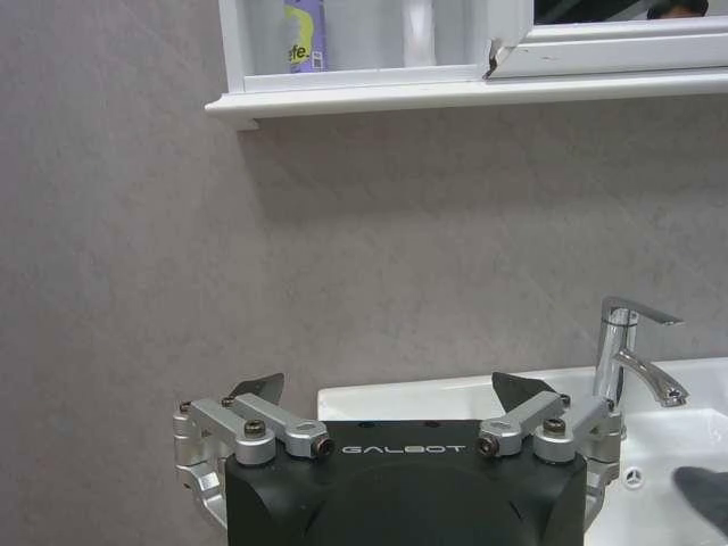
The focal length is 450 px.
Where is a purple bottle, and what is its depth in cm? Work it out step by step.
Position in the image: (307, 57)
Opposite edges: (289, 36), (324, 34)
Size in pixels = √((324 − 289)² + (36 − 34)²) = 35 px
Real size ≈ 3.9 cm
Depth = focal length × real size ÷ size in pixels = 450 × 3.9 ÷ 35 = 50.1 cm
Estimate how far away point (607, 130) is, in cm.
59.7
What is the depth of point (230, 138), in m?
0.579
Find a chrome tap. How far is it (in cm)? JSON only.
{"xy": [620, 313], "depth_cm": 55.4}
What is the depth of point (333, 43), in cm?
56.1
